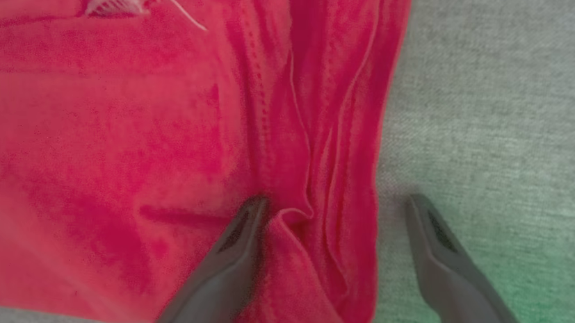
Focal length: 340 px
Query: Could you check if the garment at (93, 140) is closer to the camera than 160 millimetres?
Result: Yes
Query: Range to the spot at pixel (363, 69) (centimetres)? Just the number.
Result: 9.1
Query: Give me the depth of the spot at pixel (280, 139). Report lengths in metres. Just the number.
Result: 0.097
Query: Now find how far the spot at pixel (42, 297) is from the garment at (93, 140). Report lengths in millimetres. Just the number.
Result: 56
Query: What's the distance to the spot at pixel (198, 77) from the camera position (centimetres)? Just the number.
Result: 10.4
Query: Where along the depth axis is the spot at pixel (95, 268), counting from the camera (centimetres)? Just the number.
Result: 11.4
